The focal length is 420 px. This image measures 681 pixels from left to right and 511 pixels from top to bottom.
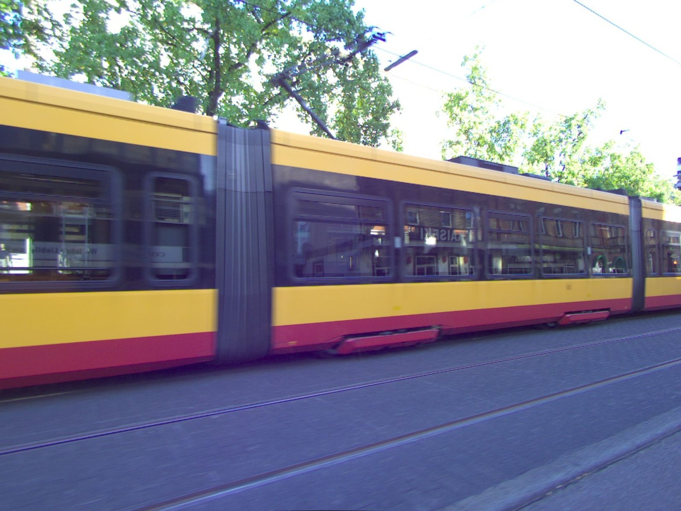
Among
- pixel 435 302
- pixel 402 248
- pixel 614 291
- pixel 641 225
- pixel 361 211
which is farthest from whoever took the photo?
pixel 641 225

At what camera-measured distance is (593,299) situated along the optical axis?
33.9 feet

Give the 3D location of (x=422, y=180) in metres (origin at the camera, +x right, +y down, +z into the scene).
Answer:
(1.39, -1.23, 7.19)

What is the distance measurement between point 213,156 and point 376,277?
2939 mm

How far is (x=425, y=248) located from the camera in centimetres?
720

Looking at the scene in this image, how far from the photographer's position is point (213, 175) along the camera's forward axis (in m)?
5.24

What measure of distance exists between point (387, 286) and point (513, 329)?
3.89 meters

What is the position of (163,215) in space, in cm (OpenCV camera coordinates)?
(-246, -53, 576)

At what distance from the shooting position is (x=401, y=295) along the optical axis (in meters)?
6.86

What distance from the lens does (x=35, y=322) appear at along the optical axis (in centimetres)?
413

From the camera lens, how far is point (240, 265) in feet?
17.3

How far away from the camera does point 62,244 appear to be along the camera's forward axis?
4256 mm

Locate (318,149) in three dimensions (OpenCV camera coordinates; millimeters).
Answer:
(-320, -1478, 6107)

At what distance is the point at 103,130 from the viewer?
4552 mm

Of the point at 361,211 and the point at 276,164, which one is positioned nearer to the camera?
the point at 276,164

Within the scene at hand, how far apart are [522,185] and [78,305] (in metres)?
8.16

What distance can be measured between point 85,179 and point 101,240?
183cm

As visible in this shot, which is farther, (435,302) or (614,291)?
(614,291)

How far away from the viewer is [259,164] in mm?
5685

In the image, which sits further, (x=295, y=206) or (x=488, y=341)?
(x=488, y=341)

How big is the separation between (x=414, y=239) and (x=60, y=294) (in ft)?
16.7

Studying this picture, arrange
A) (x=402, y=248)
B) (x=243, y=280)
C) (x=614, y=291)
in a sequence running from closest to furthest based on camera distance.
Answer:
(x=243, y=280), (x=402, y=248), (x=614, y=291)

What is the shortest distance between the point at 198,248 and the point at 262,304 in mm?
1137
